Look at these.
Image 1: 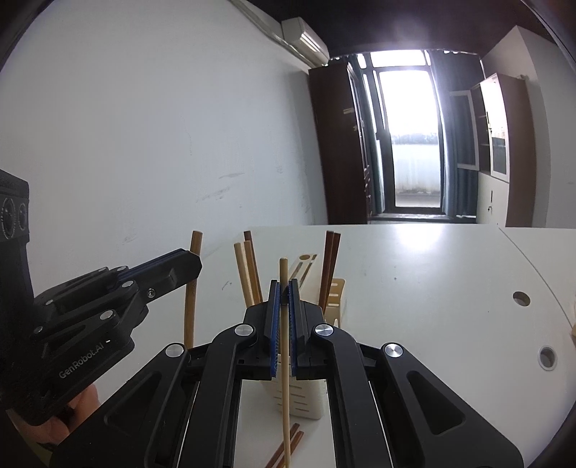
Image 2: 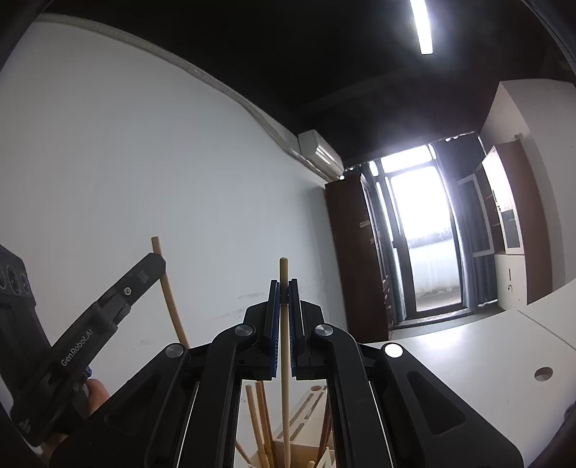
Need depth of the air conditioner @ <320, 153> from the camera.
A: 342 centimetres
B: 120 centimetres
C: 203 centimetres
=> C
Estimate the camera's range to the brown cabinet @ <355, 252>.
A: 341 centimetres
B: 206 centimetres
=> B
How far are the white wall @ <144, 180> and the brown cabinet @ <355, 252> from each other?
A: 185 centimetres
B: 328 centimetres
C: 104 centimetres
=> A
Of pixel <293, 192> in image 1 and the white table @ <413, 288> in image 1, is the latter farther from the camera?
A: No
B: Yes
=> A
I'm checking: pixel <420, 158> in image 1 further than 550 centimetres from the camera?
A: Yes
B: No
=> B
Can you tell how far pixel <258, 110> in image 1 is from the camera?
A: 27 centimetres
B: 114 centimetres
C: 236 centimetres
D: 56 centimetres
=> B
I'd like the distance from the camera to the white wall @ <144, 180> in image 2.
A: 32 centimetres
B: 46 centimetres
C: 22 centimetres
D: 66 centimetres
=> D
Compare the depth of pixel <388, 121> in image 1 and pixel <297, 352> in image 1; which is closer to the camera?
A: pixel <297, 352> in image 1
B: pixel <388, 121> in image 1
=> A
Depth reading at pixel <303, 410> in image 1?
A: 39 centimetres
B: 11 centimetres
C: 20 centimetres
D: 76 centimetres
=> C
